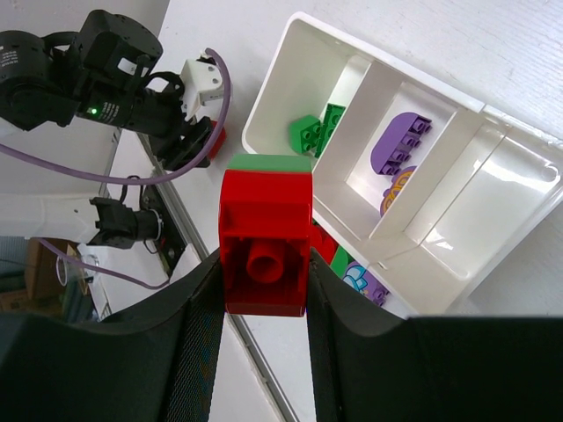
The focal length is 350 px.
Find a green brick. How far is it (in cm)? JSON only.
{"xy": [243, 162], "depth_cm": 13.6}
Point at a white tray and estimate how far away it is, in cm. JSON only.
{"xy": [486, 182], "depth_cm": 29.2}
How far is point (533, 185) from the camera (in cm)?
26.9
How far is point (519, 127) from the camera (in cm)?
20.1
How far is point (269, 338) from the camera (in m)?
0.504
